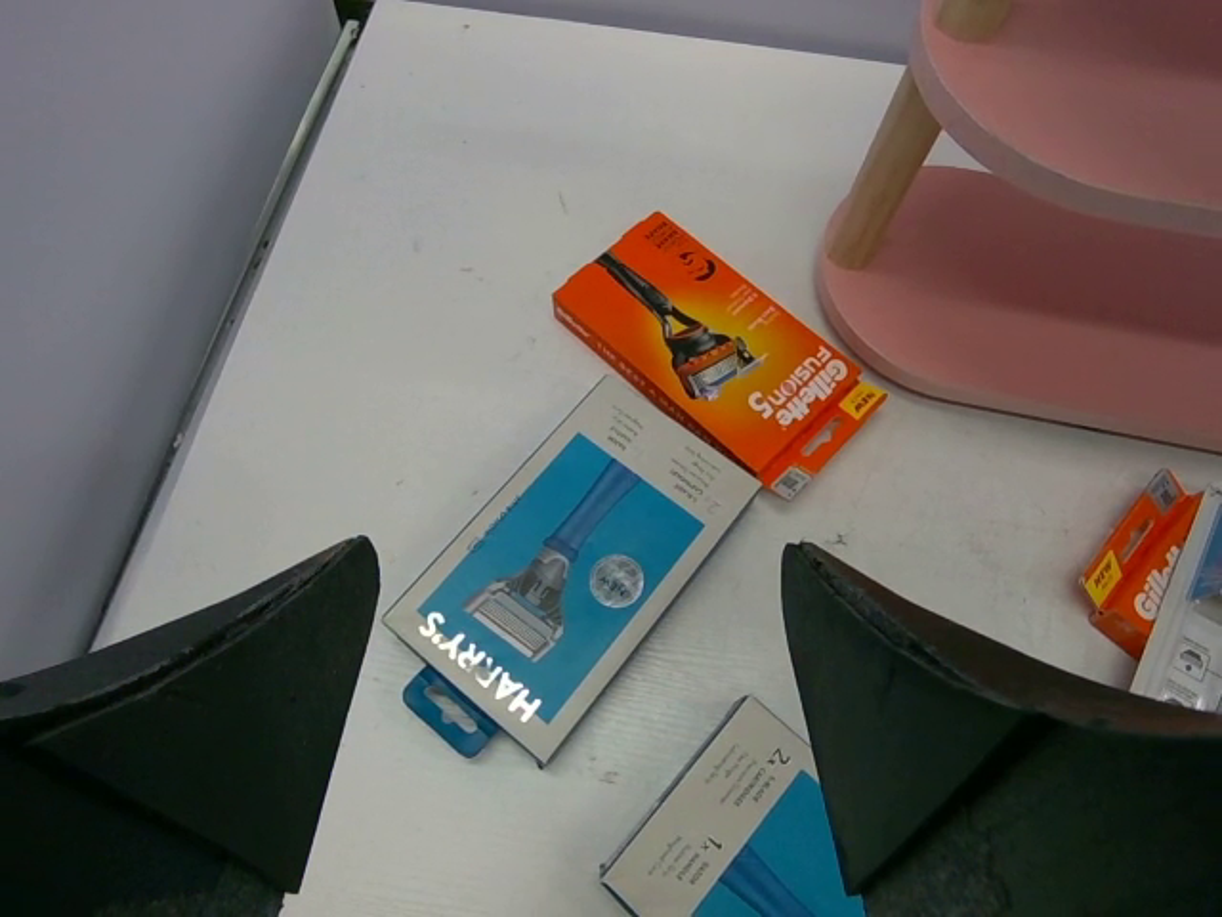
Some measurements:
Question: Let me know the depth of the box at (736, 841).
Answer: 349 millimetres

Question: Depth estimate for the orange pack at (669, 314), please.
Answer: 472 millimetres

Question: Measure the orange pack at (669, 314) for me, longest side.
Answer: 194 millimetres

